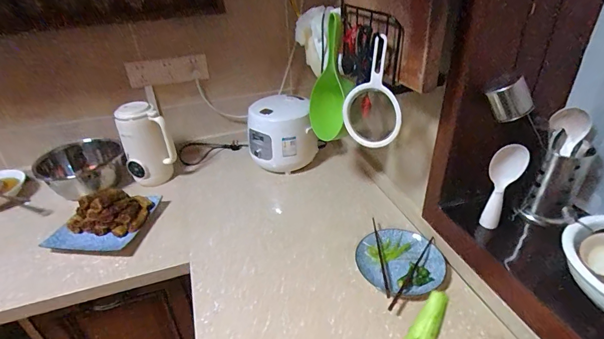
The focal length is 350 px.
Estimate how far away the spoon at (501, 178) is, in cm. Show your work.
Edges: (521, 144), (480, 225)
True span across the view ~ 18.5 cm
Span in the image = sqrt((521 - 480)**2 + (225 - 144)**2) = 91 px
Distance from the camera = focal length * true span / span in the image = 350 * 18.5 / 91 = 71.2 cm
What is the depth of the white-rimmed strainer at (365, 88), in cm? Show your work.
Edges: (375, 36), (395, 138)
True span across the view ~ 21.8 cm
Span in the image = sqrt((395 - 375)**2 + (138 - 36)**2) = 104 px
Distance from the camera = focal length * true span / span in the image = 350 * 21.8 / 104 = 73.4 cm
